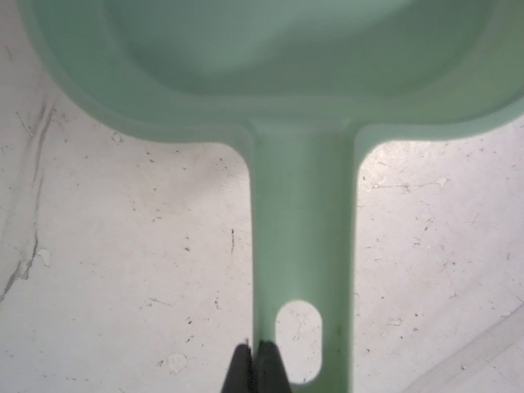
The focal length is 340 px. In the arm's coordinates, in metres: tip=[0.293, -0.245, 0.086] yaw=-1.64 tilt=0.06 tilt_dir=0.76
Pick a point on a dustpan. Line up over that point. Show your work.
Dustpan: pixel (306, 3)
Where the gripper would land: (261, 222)
Offset right in the image ≈ 0.015 m
Offset up in the image ≈ 0.085 m
Image right, in the arm's axes = (cos(yaw), sin(yaw)) = (cos(-1.64), sin(-1.64)) = (-0.069, -0.998)
Image up, in the arm's axes = (-sin(yaw), cos(yaw)) = (0.998, -0.069)
Move = offset right * image right + offset up * image up = 0.015 * (-0.069, -0.998) + 0.085 * (0.998, -0.069) = (0.084, -0.021) m
New position = tip + move = (0.293, -0.245) + (0.084, -0.021) = (0.377, -0.266) m
Length of the move = sqrt(0.084^2 + (-0.021)^2) = 0.087 m
Lined up before the move (within 0.02 m)? 0.087 >= 0.02, so no
